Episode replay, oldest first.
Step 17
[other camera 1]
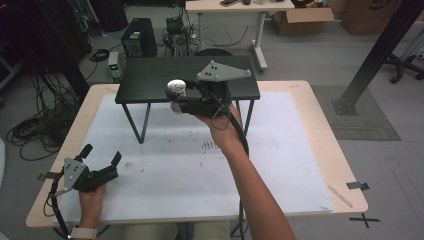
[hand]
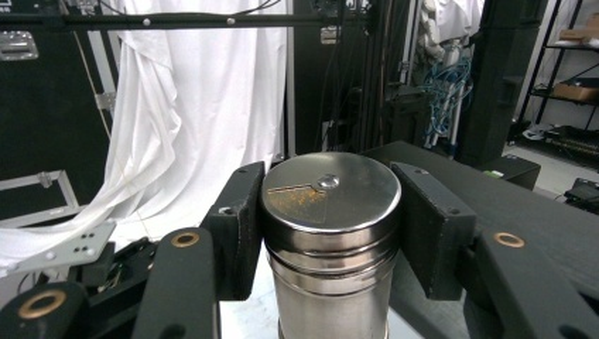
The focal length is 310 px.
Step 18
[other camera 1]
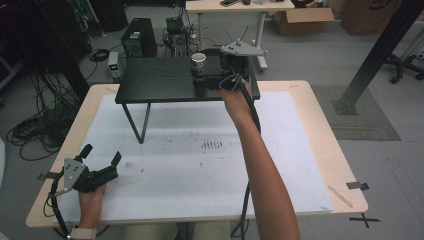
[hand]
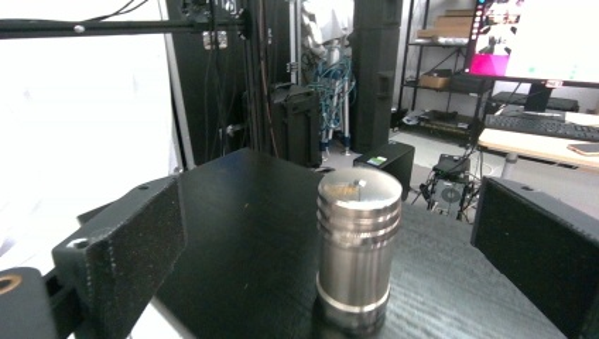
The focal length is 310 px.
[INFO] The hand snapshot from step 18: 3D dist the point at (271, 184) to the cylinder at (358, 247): 0.18m.
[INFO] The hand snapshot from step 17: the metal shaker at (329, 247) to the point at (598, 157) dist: 3.06m.
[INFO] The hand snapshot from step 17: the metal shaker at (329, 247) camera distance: 0.06m.
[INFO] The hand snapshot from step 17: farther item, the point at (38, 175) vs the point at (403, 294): The point at (38, 175).
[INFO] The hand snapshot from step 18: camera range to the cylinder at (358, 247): 0.14m.
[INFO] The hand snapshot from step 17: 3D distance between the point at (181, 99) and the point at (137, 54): 0.29m.
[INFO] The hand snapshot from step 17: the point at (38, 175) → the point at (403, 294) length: 1.88m.
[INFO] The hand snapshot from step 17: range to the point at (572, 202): 1.27m.
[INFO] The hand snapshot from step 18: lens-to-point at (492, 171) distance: 2.18m.
